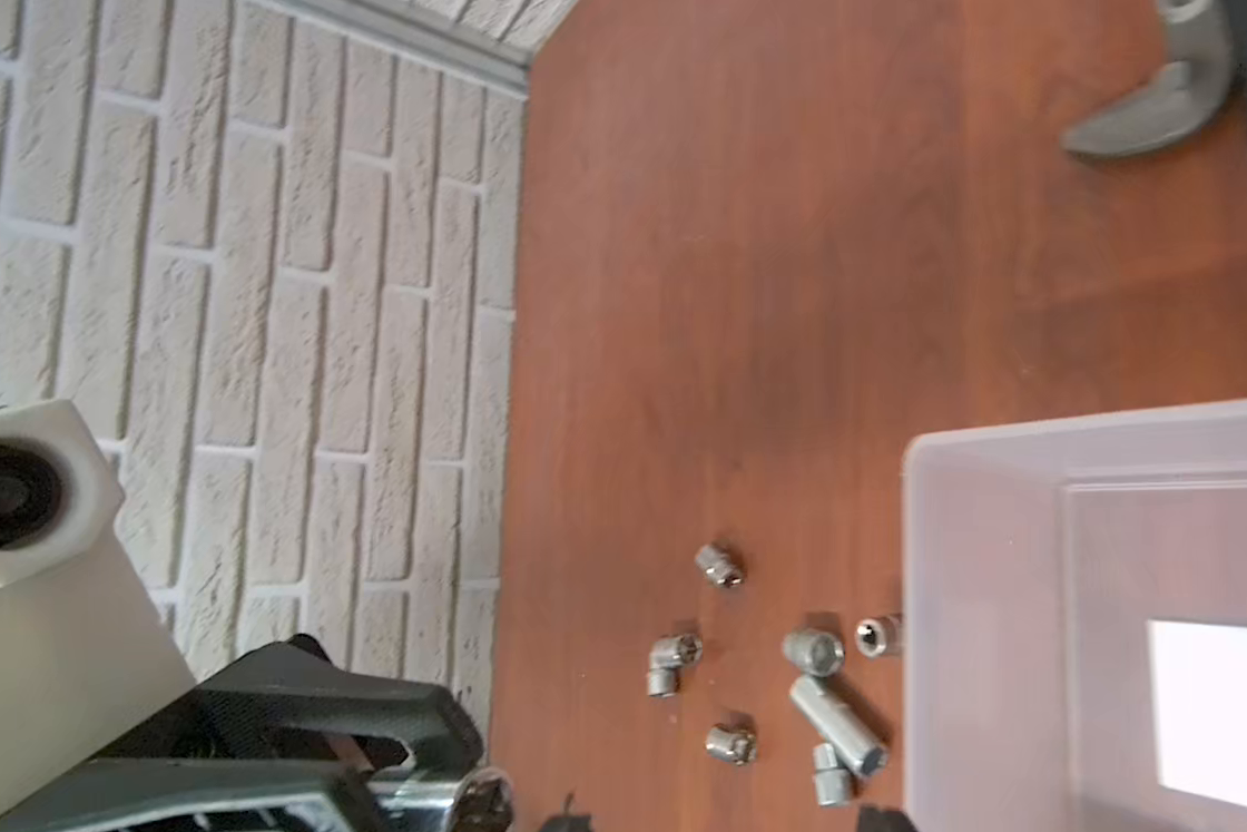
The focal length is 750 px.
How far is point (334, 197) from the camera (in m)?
0.743
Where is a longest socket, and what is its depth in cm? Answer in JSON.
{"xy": [827, 712], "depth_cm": 32.5}
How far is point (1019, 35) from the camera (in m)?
0.288
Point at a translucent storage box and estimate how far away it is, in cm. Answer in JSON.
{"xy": [1177, 698], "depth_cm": 22.0}
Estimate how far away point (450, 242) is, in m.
0.808
